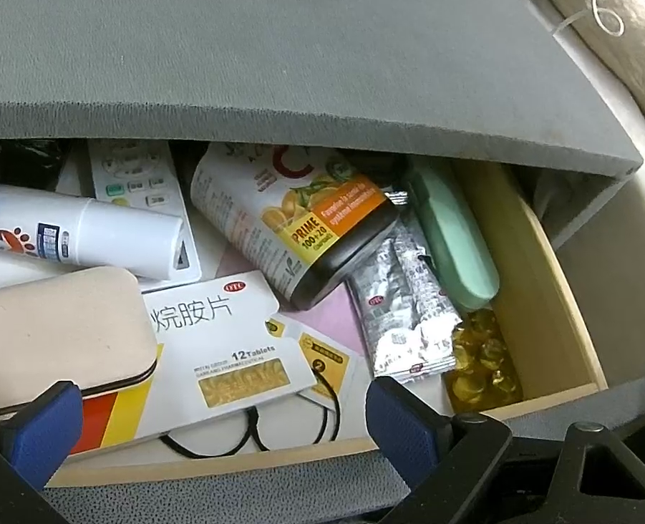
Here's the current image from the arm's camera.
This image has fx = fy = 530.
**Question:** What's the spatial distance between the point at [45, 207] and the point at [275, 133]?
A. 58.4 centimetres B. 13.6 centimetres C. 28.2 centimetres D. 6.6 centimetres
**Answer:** B.

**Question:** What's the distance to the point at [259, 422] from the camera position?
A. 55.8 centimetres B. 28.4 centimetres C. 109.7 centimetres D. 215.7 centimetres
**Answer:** B.

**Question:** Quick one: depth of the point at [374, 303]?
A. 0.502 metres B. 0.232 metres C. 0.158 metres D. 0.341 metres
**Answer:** D.

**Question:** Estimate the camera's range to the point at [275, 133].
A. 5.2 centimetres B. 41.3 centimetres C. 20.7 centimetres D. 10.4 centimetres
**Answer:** C.

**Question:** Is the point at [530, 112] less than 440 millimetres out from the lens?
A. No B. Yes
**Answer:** B.

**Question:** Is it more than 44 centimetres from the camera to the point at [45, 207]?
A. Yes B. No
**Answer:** B.

